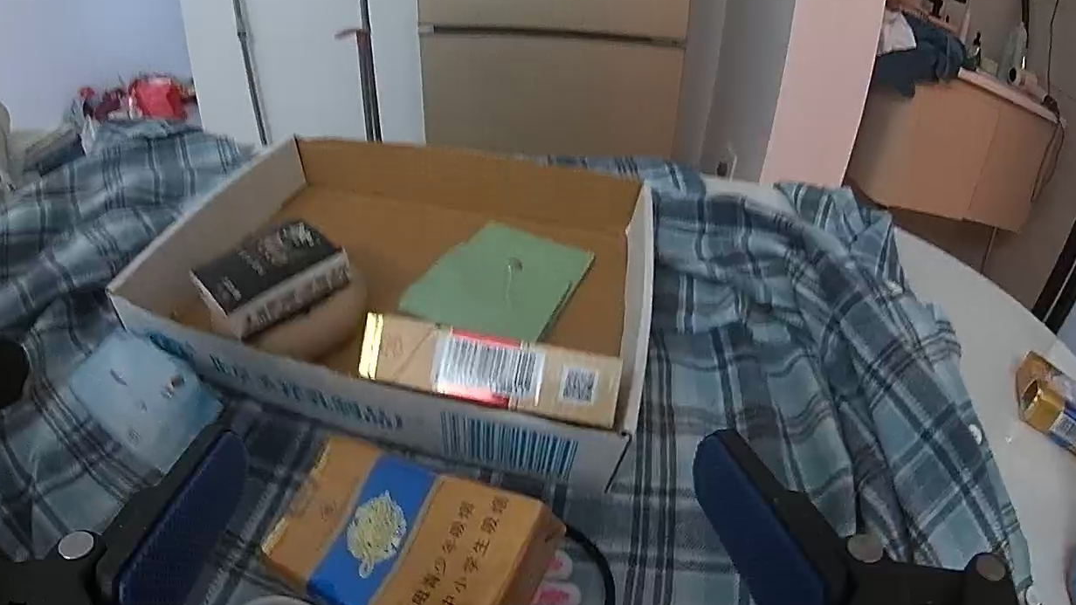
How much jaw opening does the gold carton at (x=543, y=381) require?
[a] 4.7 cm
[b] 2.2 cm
[b] 2.2 cm
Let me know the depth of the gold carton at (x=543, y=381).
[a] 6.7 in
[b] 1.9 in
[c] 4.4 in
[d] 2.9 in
[a] 6.7 in
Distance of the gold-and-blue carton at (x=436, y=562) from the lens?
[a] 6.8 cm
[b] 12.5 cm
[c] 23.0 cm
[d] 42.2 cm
[b] 12.5 cm
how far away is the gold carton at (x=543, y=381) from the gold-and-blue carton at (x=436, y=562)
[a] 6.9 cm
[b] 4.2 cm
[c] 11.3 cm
[a] 6.9 cm
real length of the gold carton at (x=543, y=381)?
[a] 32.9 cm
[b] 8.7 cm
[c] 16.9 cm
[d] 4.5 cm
[b] 8.7 cm
